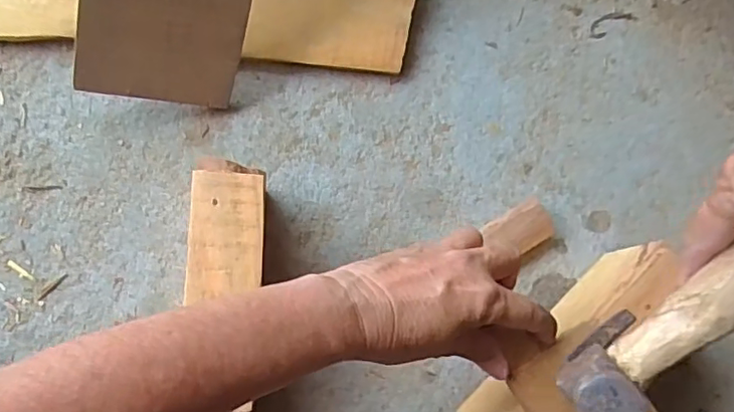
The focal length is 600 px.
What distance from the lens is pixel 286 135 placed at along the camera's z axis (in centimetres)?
49.8

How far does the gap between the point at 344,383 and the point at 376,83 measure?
251 millimetres

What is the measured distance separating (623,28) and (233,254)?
0.415 m

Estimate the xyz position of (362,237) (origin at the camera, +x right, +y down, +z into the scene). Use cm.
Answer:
(-0.7, 2.6, 48.9)

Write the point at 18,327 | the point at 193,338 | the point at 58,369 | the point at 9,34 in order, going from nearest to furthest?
the point at 58,369, the point at 193,338, the point at 18,327, the point at 9,34

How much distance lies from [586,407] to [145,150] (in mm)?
361

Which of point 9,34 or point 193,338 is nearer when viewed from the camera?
point 193,338

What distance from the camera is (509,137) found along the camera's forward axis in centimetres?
53.7

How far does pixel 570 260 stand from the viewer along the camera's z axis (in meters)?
0.519

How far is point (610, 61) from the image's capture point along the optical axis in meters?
0.575

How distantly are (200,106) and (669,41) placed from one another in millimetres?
419

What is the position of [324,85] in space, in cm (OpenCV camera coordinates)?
(-4.0, -10.2, 51.5)

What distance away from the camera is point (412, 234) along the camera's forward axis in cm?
49.8

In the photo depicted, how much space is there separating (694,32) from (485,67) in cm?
19.6

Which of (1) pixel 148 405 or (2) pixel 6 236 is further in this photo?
(2) pixel 6 236

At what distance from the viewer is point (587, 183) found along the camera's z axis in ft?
1.777

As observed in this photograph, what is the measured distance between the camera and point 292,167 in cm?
49.1

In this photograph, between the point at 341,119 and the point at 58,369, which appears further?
the point at 341,119

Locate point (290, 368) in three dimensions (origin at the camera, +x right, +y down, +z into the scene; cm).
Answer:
(-3.8, 7.7, 27.8)

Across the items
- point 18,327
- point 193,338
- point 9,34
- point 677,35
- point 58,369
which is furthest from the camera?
point 677,35

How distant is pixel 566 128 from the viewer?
0.551 meters

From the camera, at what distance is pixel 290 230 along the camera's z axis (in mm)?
476

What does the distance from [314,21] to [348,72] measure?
52 mm
